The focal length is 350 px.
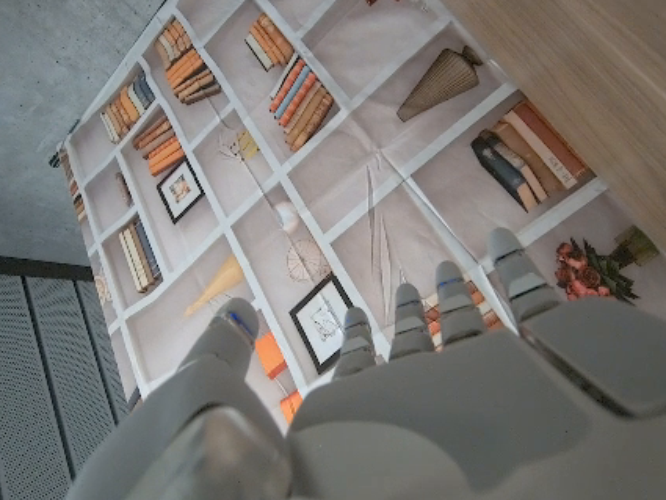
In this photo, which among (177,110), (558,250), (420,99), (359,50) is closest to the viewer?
(558,250)

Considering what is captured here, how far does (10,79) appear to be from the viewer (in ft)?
2.988

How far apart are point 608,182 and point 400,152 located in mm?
262

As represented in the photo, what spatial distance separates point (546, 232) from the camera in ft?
1.481

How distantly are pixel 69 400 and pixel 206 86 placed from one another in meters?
1.165

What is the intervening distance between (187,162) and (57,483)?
1.062 m

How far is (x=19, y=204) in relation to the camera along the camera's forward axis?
119.3cm

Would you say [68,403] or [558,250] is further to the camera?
[68,403]

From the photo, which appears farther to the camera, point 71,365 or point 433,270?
point 71,365

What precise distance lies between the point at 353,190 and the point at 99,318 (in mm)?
1471

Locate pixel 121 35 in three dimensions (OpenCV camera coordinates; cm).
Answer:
(-58.0, -53.9, 96.9)

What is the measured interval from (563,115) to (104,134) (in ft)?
3.149

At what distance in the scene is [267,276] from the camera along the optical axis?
58.7 centimetres

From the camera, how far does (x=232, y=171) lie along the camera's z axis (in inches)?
26.16

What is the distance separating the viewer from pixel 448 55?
542 mm

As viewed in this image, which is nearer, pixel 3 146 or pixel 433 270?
pixel 433 270

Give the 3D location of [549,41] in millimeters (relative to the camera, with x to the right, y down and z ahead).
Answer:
(232, -205, 389)

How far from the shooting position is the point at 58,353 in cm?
128.1

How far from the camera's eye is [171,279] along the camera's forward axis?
0.677 m

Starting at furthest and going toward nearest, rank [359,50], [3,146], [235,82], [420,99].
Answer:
[3,146], [235,82], [359,50], [420,99]

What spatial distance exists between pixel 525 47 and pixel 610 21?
0.134m

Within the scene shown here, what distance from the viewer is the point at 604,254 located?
430mm

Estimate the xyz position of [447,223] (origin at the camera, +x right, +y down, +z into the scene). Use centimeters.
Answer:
(15.9, -3.3, 49.2)
